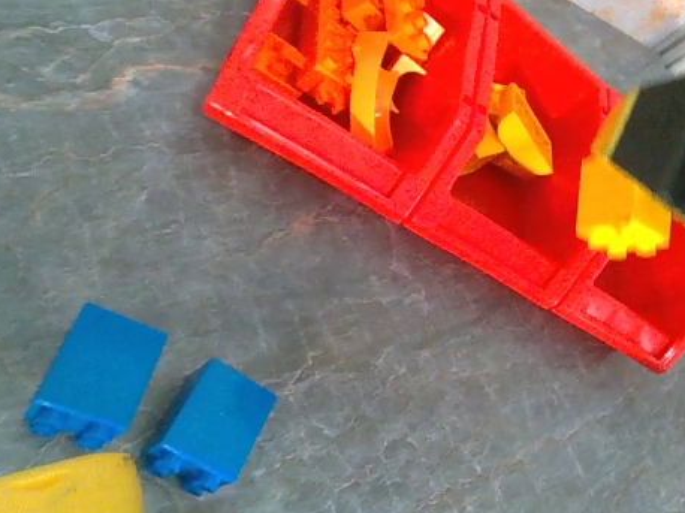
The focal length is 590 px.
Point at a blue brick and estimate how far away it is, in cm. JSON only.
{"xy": [88, 395], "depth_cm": 20.2}
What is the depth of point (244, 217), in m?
0.304
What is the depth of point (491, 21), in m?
0.372
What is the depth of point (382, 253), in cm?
35.0
